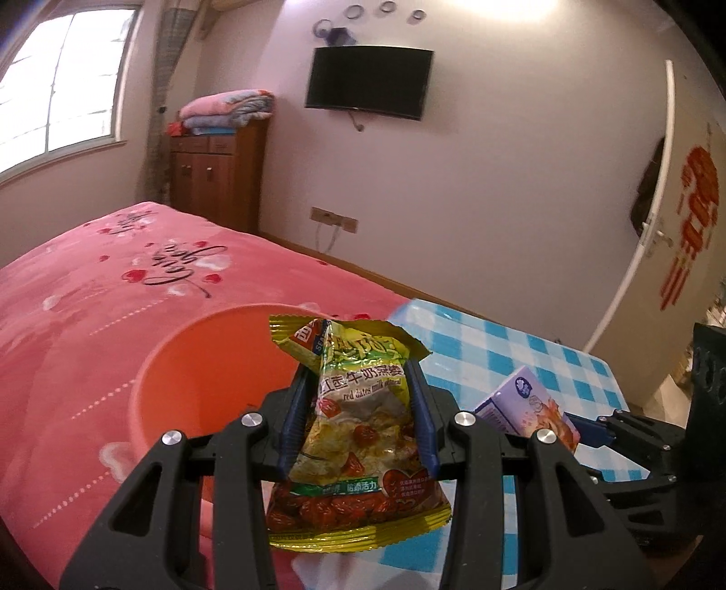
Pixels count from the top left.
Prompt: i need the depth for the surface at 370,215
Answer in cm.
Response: Around 164 centimeters.

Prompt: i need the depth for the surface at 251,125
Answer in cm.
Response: Around 149 centimeters.

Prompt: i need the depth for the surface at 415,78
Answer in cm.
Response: Around 108 centimeters.

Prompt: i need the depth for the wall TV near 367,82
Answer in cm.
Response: Around 119 centimeters.

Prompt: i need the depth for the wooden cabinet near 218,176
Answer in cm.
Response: Around 162 centimeters.

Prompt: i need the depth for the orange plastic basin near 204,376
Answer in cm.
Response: Around 25 centimeters.

